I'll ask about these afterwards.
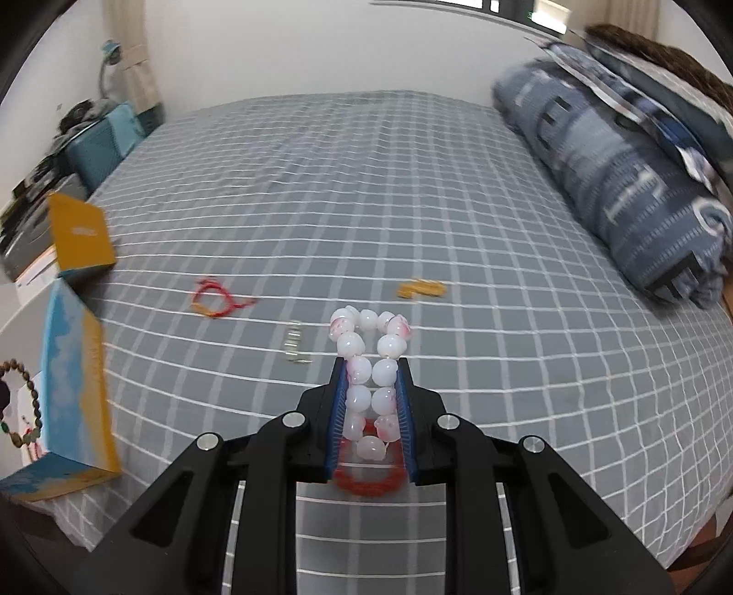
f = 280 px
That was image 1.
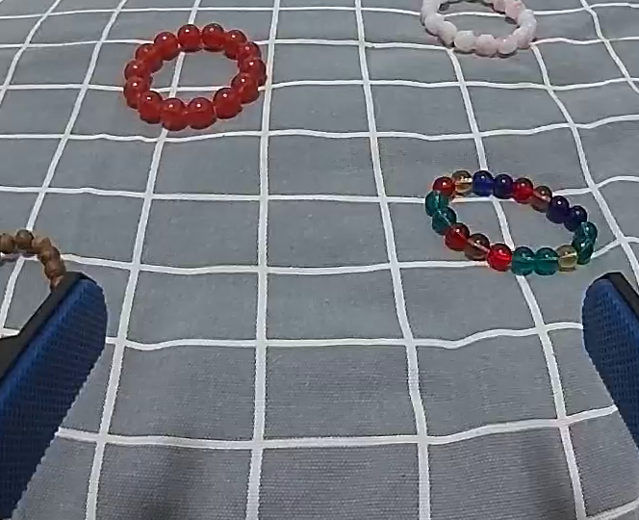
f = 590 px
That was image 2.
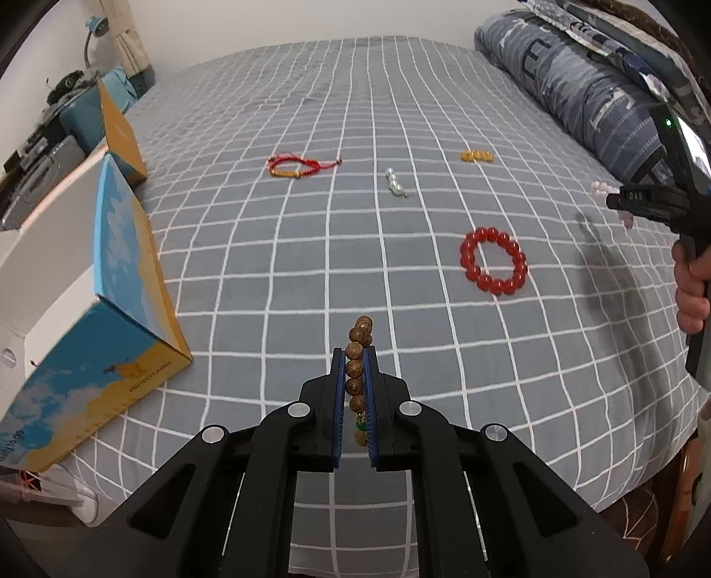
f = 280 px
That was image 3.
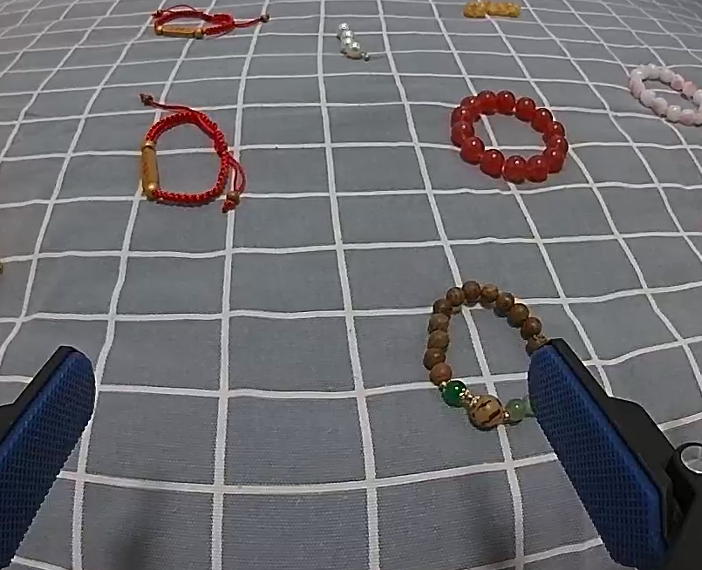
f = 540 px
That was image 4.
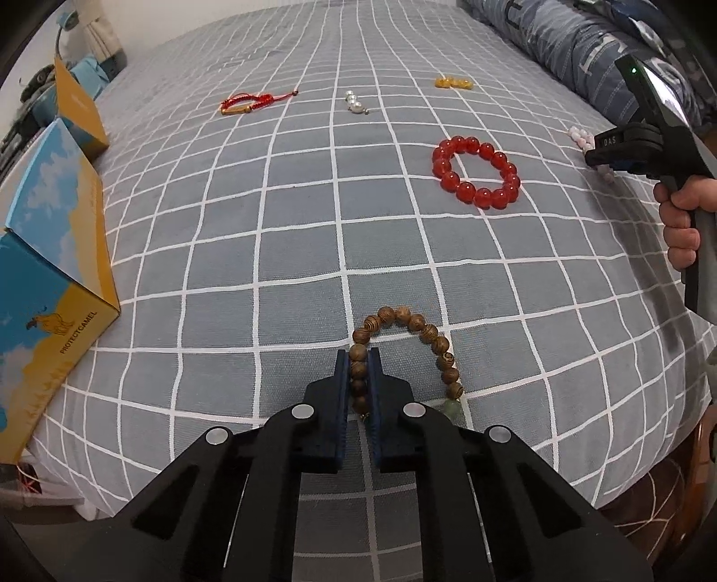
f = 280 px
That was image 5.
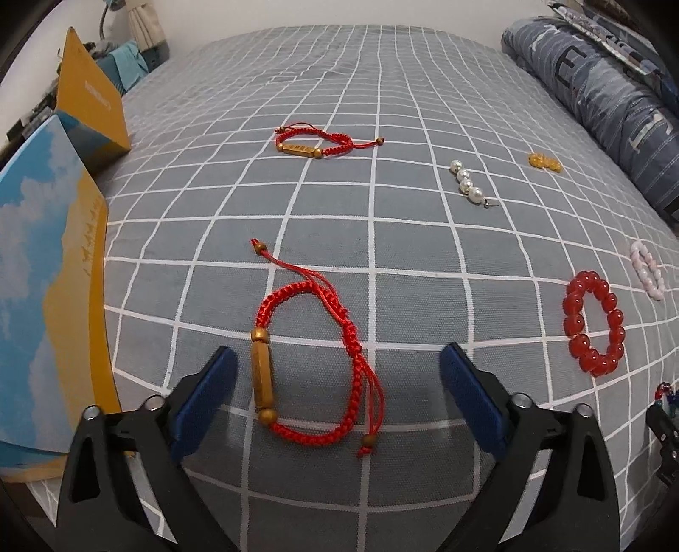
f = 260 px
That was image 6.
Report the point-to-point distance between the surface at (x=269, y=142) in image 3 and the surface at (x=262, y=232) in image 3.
8.7 inches
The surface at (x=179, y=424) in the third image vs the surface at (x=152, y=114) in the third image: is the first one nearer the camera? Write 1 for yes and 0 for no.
1
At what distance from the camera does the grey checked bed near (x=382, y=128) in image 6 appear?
8.9 inches
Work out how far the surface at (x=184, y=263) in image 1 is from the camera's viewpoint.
14.5 inches
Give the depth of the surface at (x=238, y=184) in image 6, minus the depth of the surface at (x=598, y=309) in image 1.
-5.6 inches
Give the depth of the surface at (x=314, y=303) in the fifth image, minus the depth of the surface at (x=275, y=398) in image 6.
1.6 inches
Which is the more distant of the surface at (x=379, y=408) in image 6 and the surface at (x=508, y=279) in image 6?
The surface at (x=508, y=279) in image 6
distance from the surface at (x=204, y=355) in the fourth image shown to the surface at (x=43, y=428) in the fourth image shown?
4.6 inches
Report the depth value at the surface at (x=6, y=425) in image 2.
3.0 inches
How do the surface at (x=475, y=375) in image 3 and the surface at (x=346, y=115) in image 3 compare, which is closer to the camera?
The surface at (x=475, y=375) in image 3
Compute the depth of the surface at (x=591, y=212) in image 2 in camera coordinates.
9.4 inches
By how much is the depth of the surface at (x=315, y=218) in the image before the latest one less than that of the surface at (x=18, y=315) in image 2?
1.5 inches
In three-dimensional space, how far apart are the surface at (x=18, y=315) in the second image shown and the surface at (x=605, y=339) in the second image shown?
7.6 inches
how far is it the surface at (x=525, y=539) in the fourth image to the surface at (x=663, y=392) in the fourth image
3.5 inches
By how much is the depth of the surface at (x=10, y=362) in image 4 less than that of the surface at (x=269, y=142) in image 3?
7.6 inches
